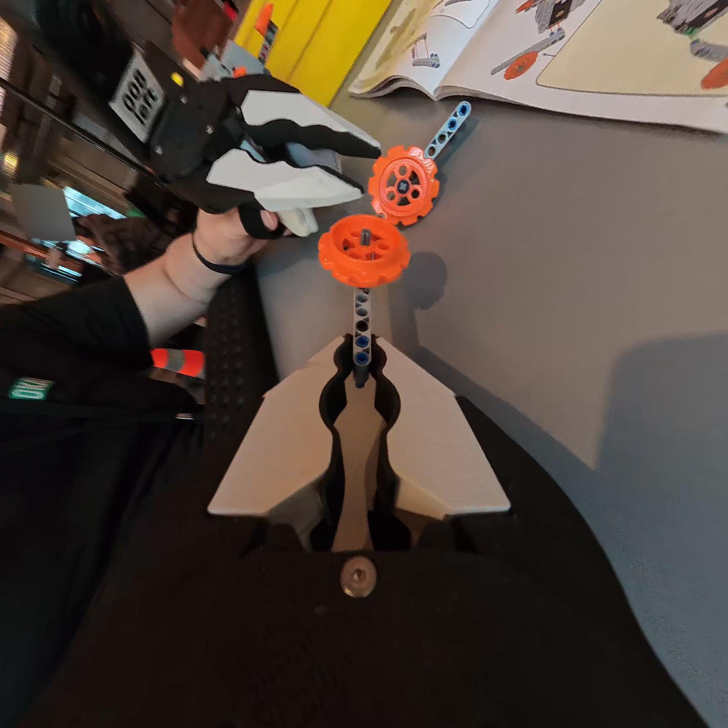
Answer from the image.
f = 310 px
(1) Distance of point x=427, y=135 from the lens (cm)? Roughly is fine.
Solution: Relative to the camera, point x=427, y=135 sits at a depth of 21 cm.
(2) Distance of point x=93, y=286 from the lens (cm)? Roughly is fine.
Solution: Relative to the camera, point x=93, y=286 sits at a depth of 41 cm.
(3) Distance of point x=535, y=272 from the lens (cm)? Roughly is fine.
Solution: Relative to the camera, point x=535, y=272 sits at a depth of 12 cm.
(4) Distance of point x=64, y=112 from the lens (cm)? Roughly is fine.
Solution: Relative to the camera, point x=64, y=112 sits at a depth of 477 cm.
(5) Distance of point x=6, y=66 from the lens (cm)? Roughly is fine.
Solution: Relative to the camera, point x=6, y=66 sits at a depth of 398 cm.
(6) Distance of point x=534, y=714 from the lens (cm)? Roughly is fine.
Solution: Relative to the camera, point x=534, y=714 sits at a depth of 4 cm.
